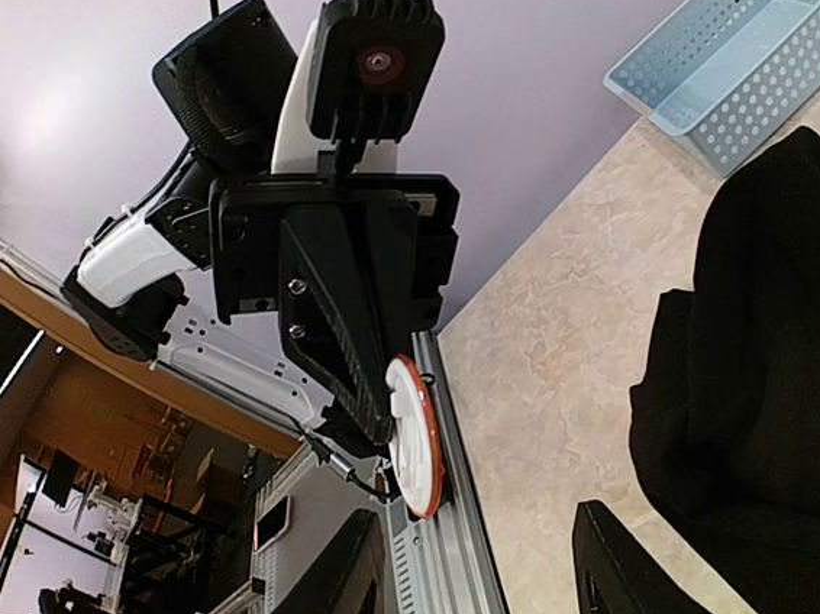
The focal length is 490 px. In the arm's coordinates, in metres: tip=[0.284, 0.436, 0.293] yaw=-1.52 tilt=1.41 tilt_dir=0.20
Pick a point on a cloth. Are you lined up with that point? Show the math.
Cloth: pixel (780, 397)
Going straight down, the gripper lands at: (773, 609)
Error right in the picture ≈ 0.059 m
Error up in the picture ≈ 0.107 m
Picture right, in the arm's axes = (cos(yaw), sin(yaw)) = (cos(-1.52), sin(-1.52)) = (0.051, -0.999)
Picture up, in the arm's axes = (-sin(yaw), cos(yaw)) = (0.999, 0.051)
Move = error right * picture right + error up * picture up = 0.059 * (0.051, -0.999) + 0.107 * (0.999, 0.051) = (0.110, -0.053) m
Target = tip + move = (0.284, 0.436) + (0.110, -0.053) = (0.394, 0.383) m
Length of the move = sqrt(0.110^2 + (-0.053)^2) = 0.122 m
Lined up (within 0.02 m)? 0.122 >= 0.02, so no
